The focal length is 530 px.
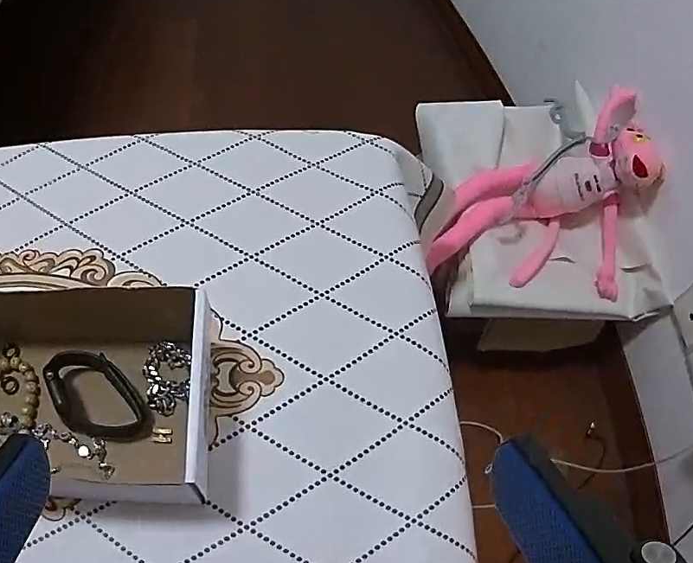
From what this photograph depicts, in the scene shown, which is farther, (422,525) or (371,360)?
(371,360)

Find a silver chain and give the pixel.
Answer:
(168, 376)

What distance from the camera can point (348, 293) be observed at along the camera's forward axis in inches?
15.88

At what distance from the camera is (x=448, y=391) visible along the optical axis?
1.224ft

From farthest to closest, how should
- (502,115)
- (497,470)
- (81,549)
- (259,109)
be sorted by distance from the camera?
(259,109) > (502,115) > (81,549) > (497,470)

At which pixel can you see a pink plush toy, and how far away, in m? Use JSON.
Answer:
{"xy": [577, 193], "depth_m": 0.764}

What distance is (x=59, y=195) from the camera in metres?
0.42

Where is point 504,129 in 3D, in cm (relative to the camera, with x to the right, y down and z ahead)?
(28.4, -26.4, 88.6)

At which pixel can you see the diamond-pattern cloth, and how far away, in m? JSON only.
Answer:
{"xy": [317, 305], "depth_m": 0.395}

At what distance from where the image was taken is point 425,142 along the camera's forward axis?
0.90 metres

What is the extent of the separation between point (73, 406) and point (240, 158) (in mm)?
259

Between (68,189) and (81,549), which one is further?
(68,189)

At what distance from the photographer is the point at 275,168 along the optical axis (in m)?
0.46

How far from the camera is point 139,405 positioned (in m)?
0.32

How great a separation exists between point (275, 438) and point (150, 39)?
129.5 cm

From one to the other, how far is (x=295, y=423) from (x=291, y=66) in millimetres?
1120

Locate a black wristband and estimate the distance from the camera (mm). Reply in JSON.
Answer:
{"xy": [93, 392], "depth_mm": 331}

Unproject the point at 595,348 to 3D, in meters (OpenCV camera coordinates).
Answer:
(0.461, 0.120, 0.901)

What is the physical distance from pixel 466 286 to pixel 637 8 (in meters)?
0.54

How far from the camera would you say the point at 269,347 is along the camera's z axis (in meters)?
0.37

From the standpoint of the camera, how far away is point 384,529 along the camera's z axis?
314 millimetres
